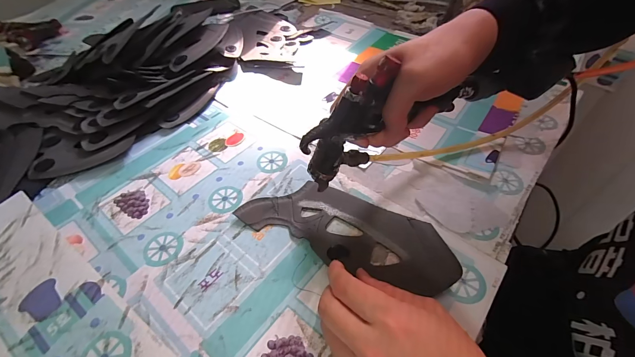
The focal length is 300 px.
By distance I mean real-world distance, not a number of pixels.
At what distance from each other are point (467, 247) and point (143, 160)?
0.418 meters

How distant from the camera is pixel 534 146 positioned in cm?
40.3

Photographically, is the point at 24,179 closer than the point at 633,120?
Yes

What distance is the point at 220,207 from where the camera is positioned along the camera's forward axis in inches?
13.98

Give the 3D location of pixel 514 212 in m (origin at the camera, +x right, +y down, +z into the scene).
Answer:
(0.224, 0.039, 0.339)

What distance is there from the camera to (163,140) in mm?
433

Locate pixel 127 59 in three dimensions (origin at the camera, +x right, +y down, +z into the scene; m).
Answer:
(-0.308, -0.193, 0.484)

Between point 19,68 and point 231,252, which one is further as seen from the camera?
point 19,68

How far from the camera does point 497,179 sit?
36.8cm

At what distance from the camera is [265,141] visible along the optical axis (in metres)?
0.426

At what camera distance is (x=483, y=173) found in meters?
0.361

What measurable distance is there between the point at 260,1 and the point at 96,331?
0.825 meters

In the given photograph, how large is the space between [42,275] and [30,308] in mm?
29

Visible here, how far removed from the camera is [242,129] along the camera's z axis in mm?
446

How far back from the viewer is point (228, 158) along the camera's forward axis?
409 mm

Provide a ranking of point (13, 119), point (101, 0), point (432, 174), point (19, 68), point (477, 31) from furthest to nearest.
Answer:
point (101, 0) → point (19, 68) → point (13, 119) → point (432, 174) → point (477, 31)

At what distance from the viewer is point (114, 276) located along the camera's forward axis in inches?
11.86

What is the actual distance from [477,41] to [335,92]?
0.290 metres

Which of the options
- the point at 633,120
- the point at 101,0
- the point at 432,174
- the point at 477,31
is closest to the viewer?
the point at 477,31

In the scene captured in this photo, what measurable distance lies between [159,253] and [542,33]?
1.405ft

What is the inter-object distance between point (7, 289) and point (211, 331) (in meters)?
0.195

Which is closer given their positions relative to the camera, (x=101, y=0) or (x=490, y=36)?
(x=490, y=36)

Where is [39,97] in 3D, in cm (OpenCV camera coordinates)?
(-41.1, -12.1, 44.2)
